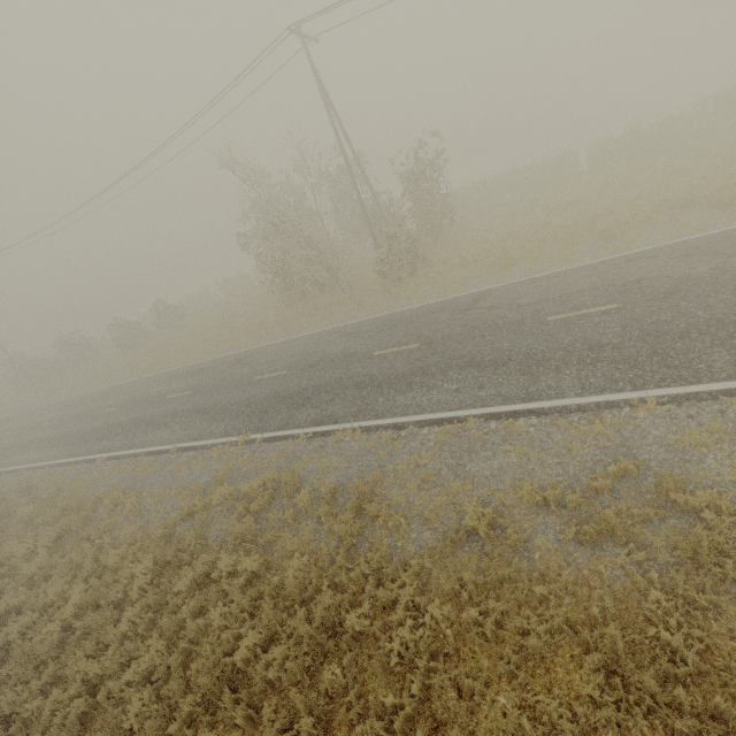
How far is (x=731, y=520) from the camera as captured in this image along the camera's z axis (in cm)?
523

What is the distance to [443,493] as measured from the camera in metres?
7.82

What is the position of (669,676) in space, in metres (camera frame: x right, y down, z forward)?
(3.69, 3.78, 4.50)

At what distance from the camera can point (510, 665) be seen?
5.06 metres

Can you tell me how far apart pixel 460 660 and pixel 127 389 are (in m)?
24.0

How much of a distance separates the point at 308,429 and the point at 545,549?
7.26 m

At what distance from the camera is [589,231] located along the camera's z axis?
1591 cm

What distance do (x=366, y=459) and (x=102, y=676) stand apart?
23.2 feet

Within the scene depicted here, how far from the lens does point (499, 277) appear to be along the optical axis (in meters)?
15.3

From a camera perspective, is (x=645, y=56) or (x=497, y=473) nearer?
(x=497, y=473)

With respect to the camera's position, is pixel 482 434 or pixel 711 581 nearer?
pixel 711 581

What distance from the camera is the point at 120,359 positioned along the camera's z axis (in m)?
30.7

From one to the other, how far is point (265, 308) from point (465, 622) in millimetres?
23137

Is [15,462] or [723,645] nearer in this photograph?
[723,645]

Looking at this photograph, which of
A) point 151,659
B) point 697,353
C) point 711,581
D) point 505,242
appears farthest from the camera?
point 505,242

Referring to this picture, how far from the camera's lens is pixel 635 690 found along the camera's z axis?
4195 millimetres

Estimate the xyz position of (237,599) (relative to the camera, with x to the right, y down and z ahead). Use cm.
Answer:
(-264, 469, 745)

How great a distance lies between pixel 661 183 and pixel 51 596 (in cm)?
2708

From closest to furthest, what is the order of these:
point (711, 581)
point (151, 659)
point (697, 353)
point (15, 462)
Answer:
point (711, 581), point (151, 659), point (697, 353), point (15, 462)

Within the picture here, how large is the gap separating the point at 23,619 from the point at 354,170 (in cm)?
2639

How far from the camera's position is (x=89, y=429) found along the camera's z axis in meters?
19.3
